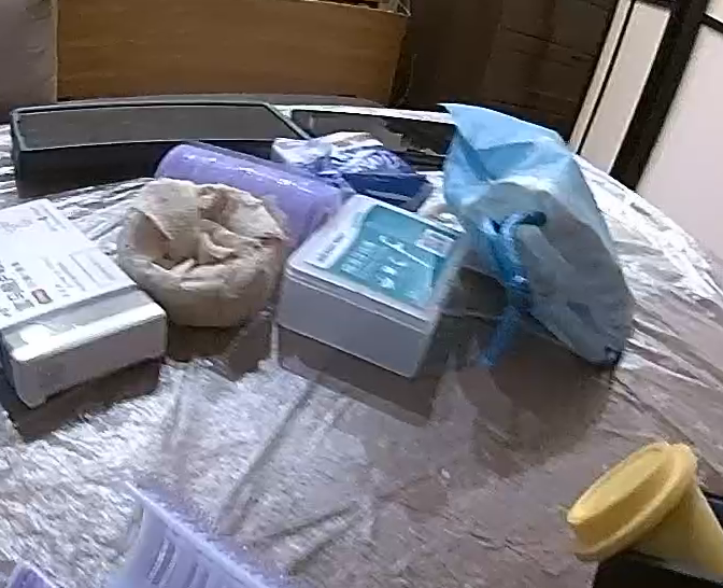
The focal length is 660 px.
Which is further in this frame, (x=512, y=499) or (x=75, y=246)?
(x=75, y=246)

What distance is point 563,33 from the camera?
1.788 m

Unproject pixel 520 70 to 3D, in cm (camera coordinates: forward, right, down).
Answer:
(179.0, 46.3, -64.6)

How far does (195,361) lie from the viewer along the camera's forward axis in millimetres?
207

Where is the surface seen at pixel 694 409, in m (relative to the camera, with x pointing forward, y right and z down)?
(0.266, 0.149, 0.041)

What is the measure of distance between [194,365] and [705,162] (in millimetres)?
1181

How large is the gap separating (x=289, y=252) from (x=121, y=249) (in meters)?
0.060

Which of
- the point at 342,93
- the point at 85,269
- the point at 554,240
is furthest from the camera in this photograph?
the point at 342,93

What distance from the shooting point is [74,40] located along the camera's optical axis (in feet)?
4.630

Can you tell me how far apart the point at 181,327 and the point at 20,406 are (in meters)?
0.063

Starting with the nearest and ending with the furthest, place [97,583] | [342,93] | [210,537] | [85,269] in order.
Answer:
[210,537] < [97,583] < [85,269] < [342,93]

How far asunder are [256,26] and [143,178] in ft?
4.906

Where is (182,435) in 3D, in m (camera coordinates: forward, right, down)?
(0.178, -0.050, 0.039)

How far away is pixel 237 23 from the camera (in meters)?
1.615

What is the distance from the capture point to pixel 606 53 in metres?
1.712

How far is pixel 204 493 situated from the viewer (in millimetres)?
163

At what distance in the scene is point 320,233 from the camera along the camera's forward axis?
0.813 feet

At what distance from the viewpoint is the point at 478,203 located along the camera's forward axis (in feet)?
0.794

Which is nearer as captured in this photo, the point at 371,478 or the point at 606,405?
the point at 371,478

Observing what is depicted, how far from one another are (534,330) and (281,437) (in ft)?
0.449

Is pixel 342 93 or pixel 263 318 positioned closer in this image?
pixel 263 318

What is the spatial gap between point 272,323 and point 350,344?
0.028m

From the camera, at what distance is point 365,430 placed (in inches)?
7.87
